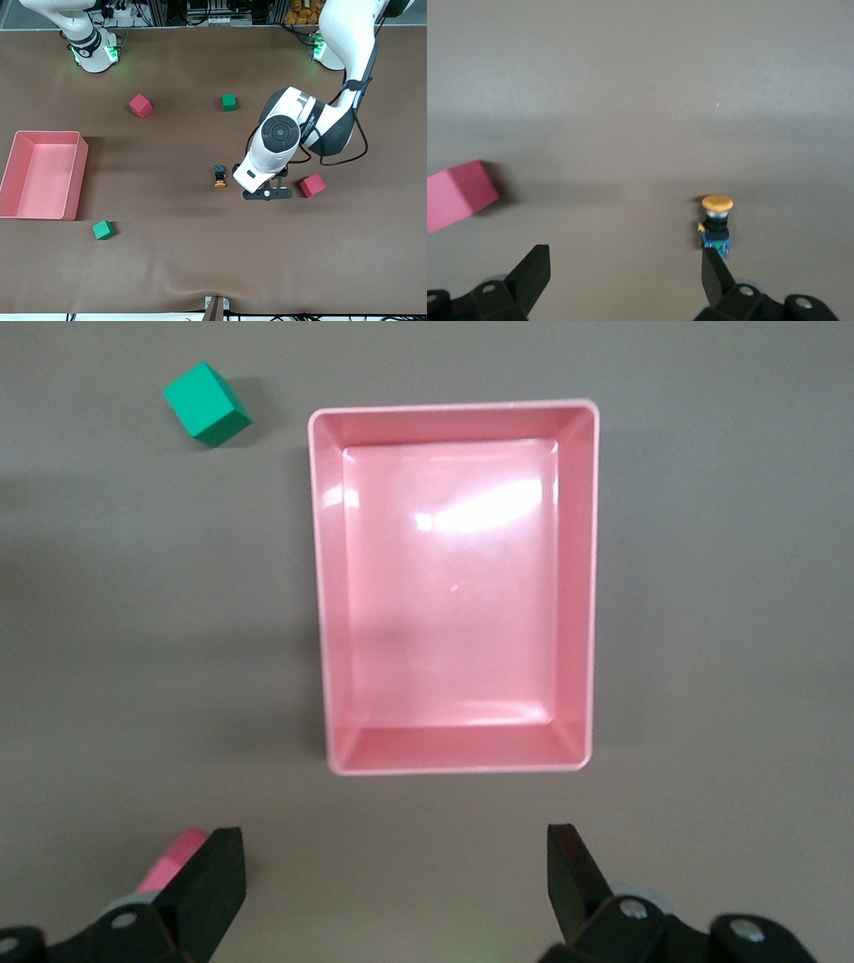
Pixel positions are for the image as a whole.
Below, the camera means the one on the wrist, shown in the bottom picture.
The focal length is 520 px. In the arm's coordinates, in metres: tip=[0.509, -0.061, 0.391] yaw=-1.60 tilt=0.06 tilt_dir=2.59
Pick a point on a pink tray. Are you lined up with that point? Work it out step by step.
Pink tray: pixel (454, 753)
Spot straight below the gripper: (427, 638)
Error right in the image: about 0.028 m
Error up in the image: about -0.105 m
Image right, in the arm's axes = (cos(yaw), sin(yaw)) = (cos(-1.60), sin(-1.60)) = (-0.029, -1.000)
Image up, in the arm's axes = (-sin(yaw), cos(yaw)) = (1.000, -0.029)
Move = error right * image right + error up * image up = 0.028 * (-0.029, -1.000) + (-0.105) * (1.000, -0.029) = (-0.106, -0.025) m
Target = tip + move = (0.509, -0.061) + (-0.106, -0.025) = (0.403, -0.086) m
Distance to move = sqrt((-0.106)^2 + (-0.025)^2) = 0.109 m
Lined up (within 0.02 m)? 0.109 >= 0.02, so no
